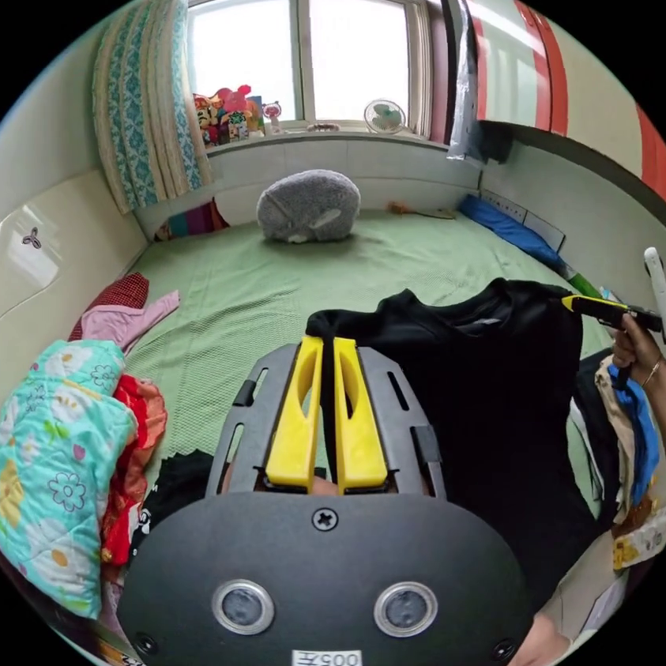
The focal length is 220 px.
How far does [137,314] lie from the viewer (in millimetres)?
605

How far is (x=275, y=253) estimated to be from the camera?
0.889 m

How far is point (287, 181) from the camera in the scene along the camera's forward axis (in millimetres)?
770

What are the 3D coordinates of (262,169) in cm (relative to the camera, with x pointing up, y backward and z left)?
(91.4, -101.0, 38.0)

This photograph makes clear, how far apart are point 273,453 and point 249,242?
1109 mm

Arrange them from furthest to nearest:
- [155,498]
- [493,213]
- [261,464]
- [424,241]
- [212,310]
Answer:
[493,213] > [424,241] > [212,310] > [155,498] > [261,464]

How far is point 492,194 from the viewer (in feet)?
4.157

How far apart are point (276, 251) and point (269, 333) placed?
0.492 metres

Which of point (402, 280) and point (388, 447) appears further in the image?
point (402, 280)

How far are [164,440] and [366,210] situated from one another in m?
1.503

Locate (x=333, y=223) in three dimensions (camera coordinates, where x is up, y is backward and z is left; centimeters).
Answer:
(47.2, -90.1, -0.5)

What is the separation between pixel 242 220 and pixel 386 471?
144.1cm

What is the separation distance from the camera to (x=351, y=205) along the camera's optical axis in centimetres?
85.2

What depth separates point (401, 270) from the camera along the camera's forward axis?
2.583 ft

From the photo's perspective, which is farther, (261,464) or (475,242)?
(475,242)

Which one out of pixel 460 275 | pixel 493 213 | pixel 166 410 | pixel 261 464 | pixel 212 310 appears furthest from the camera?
pixel 493 213

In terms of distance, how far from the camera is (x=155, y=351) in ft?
1.705

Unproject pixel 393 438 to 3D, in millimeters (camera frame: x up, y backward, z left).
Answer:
(-37, -71, -22)

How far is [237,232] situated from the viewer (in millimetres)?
1091

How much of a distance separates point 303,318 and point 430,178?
1428 millimetres

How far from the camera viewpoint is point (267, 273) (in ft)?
2.529

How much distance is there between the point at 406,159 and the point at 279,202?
3.103ft

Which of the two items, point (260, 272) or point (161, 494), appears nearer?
point (161, 494)
